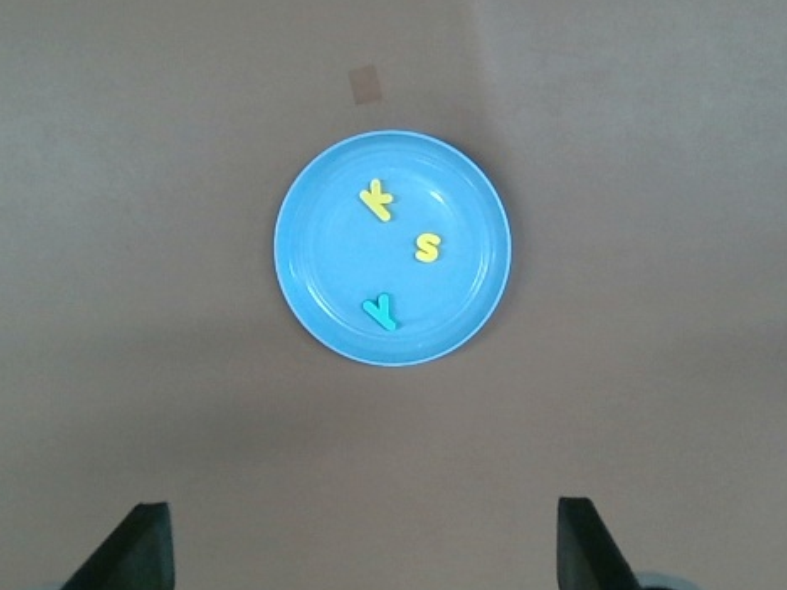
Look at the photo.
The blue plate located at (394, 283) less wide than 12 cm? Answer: No.
